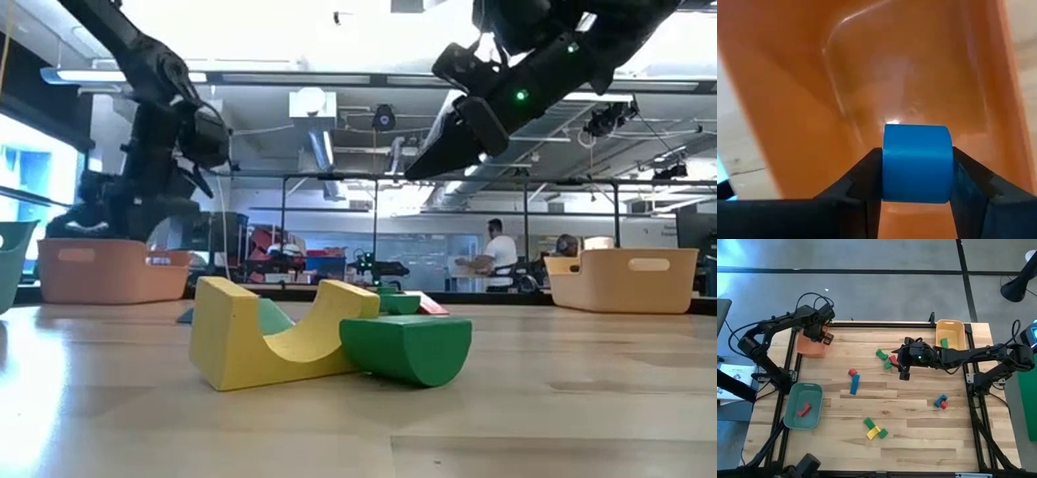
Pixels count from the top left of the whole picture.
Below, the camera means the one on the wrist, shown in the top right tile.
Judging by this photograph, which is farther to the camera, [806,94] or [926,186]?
[806,94]

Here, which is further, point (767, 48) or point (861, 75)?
point (861, 75)

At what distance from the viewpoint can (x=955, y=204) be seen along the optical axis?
0.084m

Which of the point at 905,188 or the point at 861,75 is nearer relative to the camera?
the point at 905,188

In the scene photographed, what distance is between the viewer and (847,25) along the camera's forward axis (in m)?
0.167

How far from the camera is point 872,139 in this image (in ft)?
0.615

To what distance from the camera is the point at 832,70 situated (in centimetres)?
17.8

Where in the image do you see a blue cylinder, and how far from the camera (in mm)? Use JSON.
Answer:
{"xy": [917, 163], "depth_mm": 86}

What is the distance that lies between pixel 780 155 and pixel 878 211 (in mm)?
79

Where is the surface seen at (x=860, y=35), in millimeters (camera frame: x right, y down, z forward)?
(-13, -64, 167)

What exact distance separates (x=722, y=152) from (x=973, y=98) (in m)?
0.292

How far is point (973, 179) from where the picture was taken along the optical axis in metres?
0.070

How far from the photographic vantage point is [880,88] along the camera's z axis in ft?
0.569

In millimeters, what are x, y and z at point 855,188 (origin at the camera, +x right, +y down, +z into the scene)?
(-6, 21, 66)

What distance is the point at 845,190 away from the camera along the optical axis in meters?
0.065

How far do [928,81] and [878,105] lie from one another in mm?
46

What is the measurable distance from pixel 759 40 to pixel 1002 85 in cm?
15.6

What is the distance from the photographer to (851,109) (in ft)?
0.607
